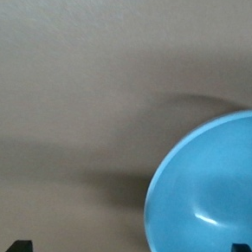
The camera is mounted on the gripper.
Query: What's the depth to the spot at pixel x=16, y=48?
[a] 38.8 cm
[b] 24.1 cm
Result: b
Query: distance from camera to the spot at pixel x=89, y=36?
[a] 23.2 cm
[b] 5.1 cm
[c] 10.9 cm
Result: a
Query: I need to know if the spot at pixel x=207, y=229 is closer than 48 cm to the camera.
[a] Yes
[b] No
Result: a
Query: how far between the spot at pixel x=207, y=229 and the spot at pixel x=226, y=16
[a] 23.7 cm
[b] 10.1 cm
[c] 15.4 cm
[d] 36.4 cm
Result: c
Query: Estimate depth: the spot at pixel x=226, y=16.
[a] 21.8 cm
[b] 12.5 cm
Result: a
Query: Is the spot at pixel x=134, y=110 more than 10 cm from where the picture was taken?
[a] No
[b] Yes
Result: b
